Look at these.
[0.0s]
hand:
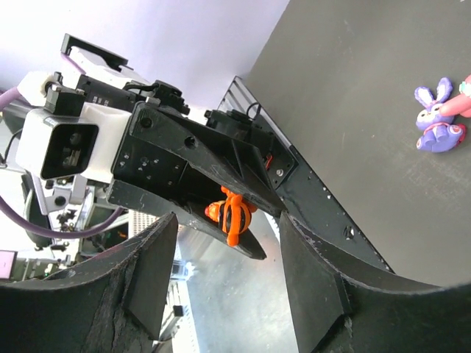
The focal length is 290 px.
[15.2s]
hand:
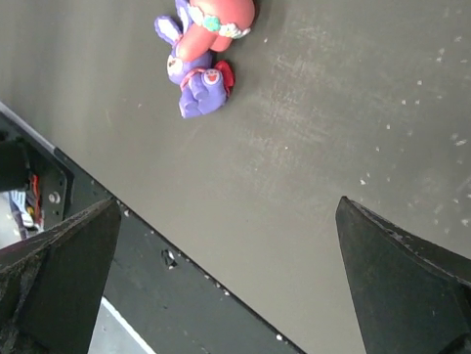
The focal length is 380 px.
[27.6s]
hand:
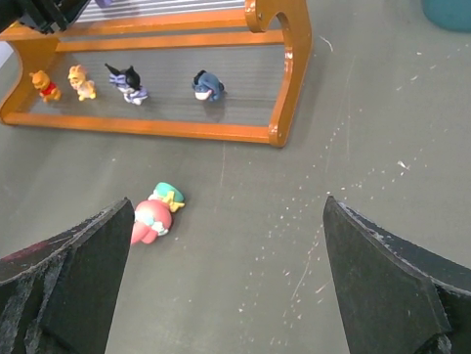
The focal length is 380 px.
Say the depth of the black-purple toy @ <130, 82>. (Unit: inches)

20.7 inches

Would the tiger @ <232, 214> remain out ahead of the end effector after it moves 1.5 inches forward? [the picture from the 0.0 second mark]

no

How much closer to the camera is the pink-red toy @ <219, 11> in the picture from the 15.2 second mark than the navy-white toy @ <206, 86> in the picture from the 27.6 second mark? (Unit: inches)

10.1 inches

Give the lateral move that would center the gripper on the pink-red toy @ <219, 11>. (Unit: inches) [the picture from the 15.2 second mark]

left: 0.3 inches

